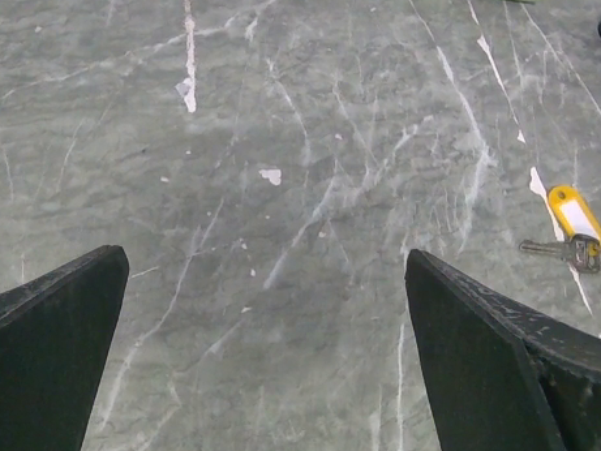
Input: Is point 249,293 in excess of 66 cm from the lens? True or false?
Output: False.
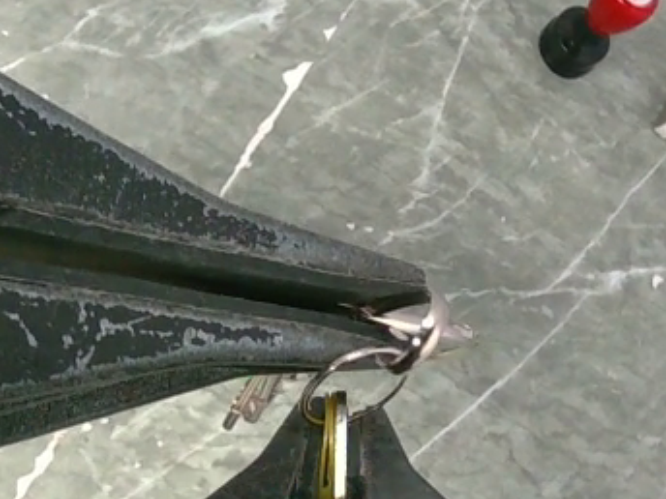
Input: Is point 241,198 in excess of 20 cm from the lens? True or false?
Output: True.
